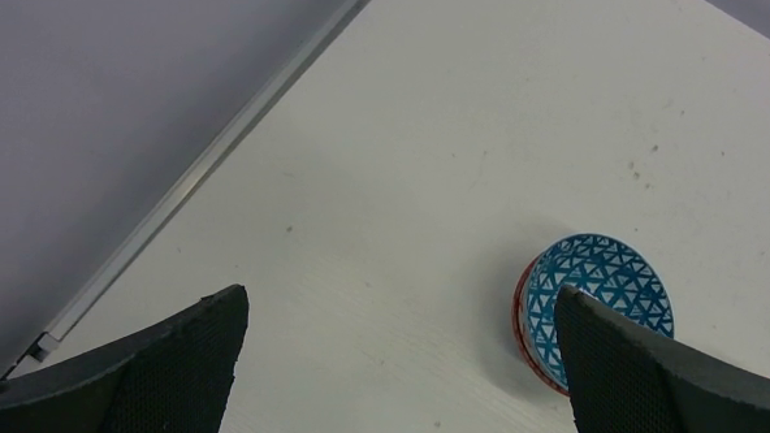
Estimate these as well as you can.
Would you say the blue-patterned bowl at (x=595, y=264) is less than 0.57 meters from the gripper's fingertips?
Yes
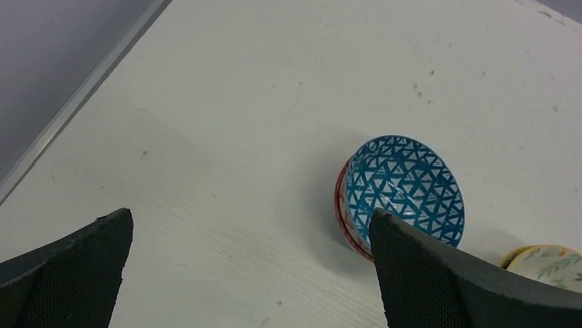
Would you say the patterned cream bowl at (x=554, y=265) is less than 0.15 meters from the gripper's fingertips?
No
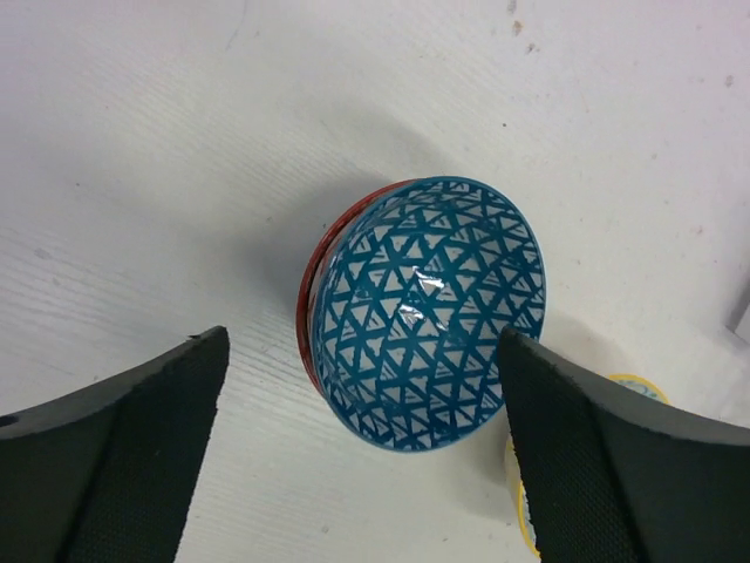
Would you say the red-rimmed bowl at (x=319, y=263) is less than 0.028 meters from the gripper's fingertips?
No
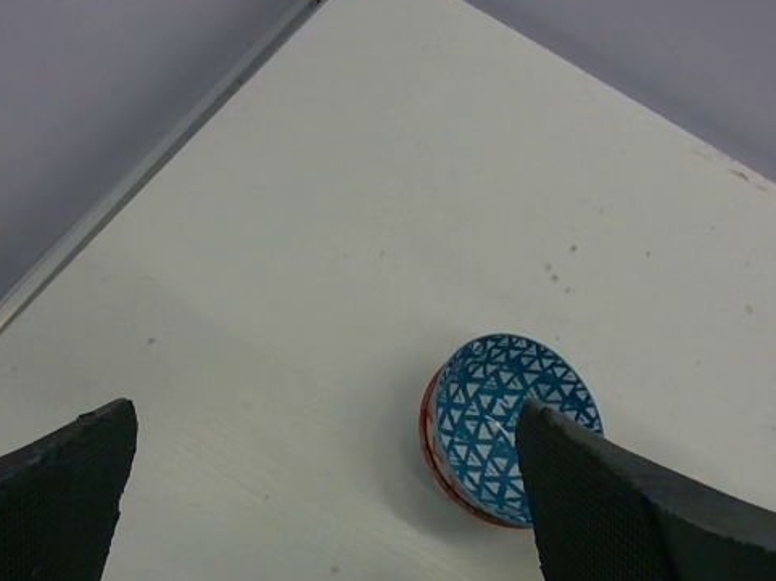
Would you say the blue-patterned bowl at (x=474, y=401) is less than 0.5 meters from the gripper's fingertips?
Yes
